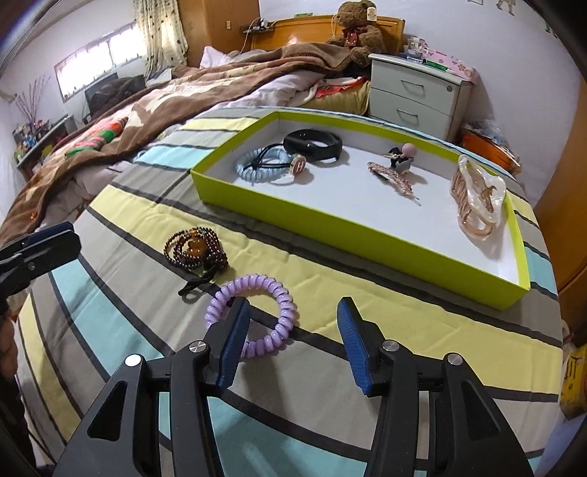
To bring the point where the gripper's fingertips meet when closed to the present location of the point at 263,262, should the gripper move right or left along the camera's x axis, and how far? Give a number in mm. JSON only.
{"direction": "left", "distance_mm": 20}

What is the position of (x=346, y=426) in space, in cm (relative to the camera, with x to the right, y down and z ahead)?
(2.8, 9.2, 8.6)

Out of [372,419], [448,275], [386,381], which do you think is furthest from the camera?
[448,275]

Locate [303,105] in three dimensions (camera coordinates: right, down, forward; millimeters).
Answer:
(43, -506, 695)

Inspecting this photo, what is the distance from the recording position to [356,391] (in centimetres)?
9.7

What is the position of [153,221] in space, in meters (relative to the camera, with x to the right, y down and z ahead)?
(-0.129, -0.023, 0.181)

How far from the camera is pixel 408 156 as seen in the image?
18.1cm

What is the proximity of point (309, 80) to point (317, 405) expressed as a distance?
3.108 ft

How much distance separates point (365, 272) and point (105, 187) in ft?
1.152

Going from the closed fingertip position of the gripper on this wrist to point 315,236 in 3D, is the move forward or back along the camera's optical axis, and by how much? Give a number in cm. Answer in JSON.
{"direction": "forward", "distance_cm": 2.2}

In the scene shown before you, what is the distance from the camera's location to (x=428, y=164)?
20.0cm

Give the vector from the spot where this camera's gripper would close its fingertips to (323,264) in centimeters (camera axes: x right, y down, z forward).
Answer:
(2.0, -2.5, 1.6)

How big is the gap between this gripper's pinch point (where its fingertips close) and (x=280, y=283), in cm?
1.8

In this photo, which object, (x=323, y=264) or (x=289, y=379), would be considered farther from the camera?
(x=323, y=264)

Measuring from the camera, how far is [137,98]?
1133 mm

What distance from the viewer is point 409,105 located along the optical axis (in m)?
0.693

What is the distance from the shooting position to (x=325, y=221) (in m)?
0.133

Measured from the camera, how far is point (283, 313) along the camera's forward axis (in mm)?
122

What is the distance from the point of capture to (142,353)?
0.363 ft

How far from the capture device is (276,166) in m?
0.185

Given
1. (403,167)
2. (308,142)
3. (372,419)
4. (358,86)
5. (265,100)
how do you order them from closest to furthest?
(372,419), (403,167), (308,142), (265,100), (358,86)

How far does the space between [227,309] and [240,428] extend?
7.2cm

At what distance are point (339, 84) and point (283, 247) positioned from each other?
951mm

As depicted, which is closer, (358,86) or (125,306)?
(125,306)

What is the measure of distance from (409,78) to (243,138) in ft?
2.739

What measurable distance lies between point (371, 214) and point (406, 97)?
0.861 meters

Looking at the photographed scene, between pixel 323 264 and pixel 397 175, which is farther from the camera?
pixel 397 175
